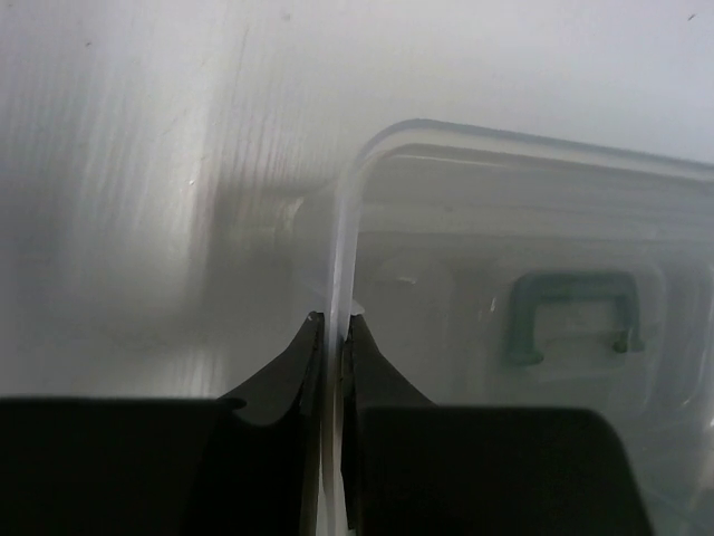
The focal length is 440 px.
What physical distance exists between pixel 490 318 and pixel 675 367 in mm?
187

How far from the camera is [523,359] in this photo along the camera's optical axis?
27.4 cm

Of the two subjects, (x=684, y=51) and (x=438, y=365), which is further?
(x=684, y=51)

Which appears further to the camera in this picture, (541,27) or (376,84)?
(541,27)

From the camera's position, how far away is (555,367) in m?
0.28

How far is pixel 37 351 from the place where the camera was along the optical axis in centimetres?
17.0

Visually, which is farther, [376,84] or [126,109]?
[376,84]

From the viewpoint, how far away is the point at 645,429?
323 millimetres

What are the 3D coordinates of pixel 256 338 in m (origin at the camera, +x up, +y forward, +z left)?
(-0.030, 0.206, 0.048)

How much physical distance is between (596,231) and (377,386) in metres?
0.26

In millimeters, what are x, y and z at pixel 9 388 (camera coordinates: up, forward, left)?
(-44, 168, 135)

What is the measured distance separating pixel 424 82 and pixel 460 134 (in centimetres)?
3.4

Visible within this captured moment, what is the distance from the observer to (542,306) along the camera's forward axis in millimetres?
276

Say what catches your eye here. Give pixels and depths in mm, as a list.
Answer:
- mint-green carrying handle [575,286]: 285 mm
- translucent lid [536,223]: 267 mm

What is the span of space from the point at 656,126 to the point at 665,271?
10.6cm

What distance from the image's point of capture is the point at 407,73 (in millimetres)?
224

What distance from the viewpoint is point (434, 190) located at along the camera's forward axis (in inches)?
9.24

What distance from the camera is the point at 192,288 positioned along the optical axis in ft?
0.63
